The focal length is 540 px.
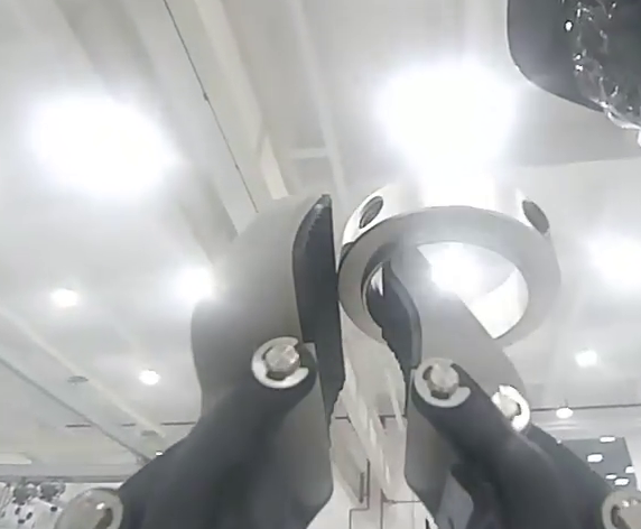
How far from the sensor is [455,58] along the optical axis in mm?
4261

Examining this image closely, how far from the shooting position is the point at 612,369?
6865 millimetres

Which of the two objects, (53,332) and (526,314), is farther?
(53,332)

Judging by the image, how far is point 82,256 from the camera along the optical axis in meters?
4.946

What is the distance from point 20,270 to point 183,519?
5495 mm

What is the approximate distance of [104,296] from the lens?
5.351m

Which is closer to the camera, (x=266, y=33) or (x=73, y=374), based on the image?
(x=266, y=33)

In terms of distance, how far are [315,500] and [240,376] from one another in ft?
0.089

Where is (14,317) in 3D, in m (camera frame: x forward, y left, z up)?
(5.052, 2.779, -0.482)

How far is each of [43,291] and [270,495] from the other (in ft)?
18.535

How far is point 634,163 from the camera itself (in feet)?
15.540

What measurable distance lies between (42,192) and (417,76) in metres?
3.191

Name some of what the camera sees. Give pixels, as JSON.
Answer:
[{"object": "metal ring", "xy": [454, 230]}]

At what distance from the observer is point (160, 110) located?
4218 mm

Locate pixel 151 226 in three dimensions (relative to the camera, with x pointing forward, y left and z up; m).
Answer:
(4.856, 1.483, 0.334)

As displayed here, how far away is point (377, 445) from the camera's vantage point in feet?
25.980

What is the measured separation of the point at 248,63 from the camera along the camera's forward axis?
171.36 inches

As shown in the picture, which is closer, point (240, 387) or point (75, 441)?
point (240, 387)
